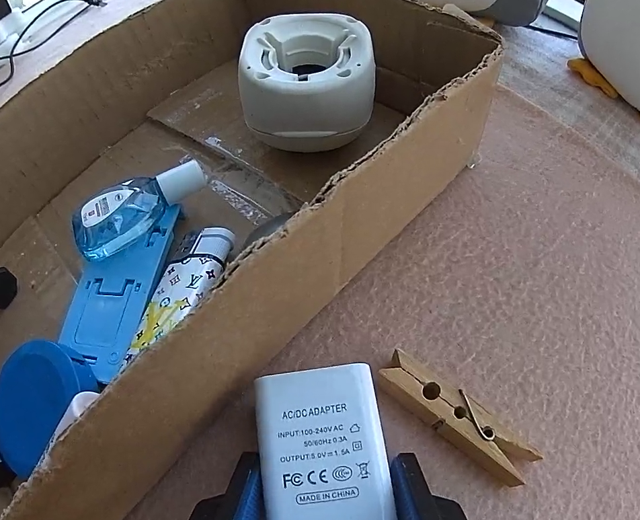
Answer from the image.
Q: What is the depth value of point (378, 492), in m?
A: 0.096 m.
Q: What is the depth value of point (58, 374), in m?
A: 0.113 m.
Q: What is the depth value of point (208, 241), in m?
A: 0.146 m.
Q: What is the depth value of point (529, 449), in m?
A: 0.106 m.
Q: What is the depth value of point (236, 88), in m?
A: 0.216 m.
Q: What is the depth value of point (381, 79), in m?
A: 0.192 m.
